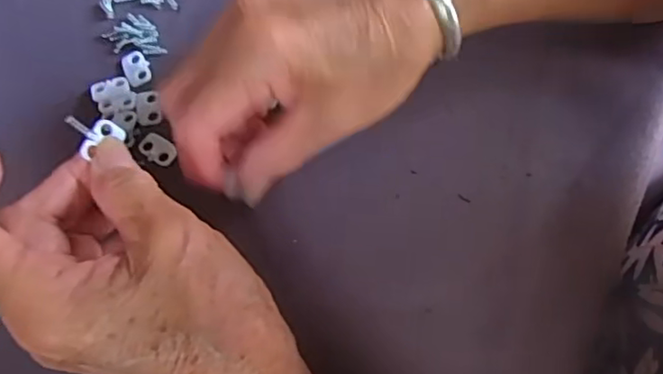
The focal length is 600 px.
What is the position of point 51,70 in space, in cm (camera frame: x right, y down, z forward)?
(-14.5, -6.1, 33.0)

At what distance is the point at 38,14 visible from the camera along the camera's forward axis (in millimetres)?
340

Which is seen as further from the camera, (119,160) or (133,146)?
(133,146)

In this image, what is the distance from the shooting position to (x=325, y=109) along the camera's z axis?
0.26 metres

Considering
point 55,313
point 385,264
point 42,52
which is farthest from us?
point 42,52

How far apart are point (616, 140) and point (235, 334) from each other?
215mm

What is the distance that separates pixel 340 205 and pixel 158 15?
14.7cm

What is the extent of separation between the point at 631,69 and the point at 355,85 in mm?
160

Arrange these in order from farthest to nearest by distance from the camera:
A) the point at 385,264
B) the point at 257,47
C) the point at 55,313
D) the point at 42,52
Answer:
the point at 42,52 → the point at 385,264 → the point at 257,47 → the point at 55,313

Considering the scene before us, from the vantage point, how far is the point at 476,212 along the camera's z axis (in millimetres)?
293

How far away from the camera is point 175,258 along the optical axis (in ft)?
0.68

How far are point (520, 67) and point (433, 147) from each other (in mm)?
63

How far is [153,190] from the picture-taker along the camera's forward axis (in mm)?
229

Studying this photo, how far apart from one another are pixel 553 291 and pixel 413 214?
0.252 feet

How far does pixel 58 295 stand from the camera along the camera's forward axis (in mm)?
199

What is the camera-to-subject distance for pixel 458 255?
0.29 m

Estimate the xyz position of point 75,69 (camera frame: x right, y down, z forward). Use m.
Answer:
(-0.133, -0.061, 0.328)

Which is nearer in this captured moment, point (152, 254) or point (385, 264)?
point (152, 254)

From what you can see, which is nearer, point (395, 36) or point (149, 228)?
point (149, 228)

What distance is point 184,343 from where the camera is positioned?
0.20 m

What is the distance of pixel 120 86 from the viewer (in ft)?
1.05

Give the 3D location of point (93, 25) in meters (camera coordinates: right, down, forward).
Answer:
(-0.126, -0.086, 0.336)

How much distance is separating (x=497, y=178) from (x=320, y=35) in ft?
0.38
